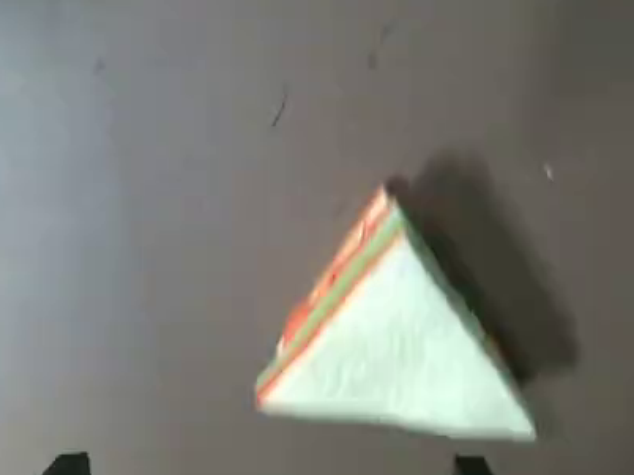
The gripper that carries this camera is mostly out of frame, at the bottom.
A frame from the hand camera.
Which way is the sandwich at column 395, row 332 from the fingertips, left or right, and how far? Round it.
right 5 centimetres
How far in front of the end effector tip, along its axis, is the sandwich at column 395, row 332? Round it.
13 centimetres
